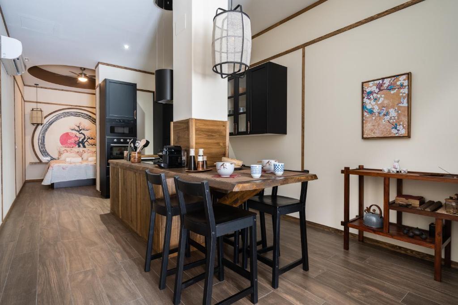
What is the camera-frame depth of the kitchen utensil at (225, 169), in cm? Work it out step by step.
Opposite edges: (216, 168), (234, 168)
True size parallel to the image plane ≈ 12.4 cm
Size in pixels = 234 − 216 = 18 px
Focal length ≈ 230 px
Depth = focal length × true size ÷ size in pixels = 230 × 12.4 ÷ 18 = 158.4 cm
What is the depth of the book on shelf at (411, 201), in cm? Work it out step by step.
Opposite edges: (394, 199), (424, 202)
True size parallel to the image plane ≈ 27.5 cm
Size in pixels = √((424 − 394)² + (202 − 199)²) = 30 px
Depth = focal length × true size ÷ size in pixels = 230 × 27.5 ÷ 30 = 210.8 cm
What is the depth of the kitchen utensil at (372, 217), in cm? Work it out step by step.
Opposite edges: (373, 204), (373, 228)
True size parallel to the image plane ≈ 24.0 cm
Size in pixels = 228 − 204 = 24 px
Depth = focal length × true size ÷ size in pixels = 230 × 24.0 ÷ 24 = 230.0 cm
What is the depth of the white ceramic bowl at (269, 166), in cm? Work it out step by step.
Opposite edges: (261, 161), (277, 161)
True size parallel to the image plane ≈ 12.2 cm
Size in pixels = 277 − 261 = 16 px
Depth = focal length × true size ÷ size in pixels = 230 × 12.2 ÷ 16 = 175.4 cm
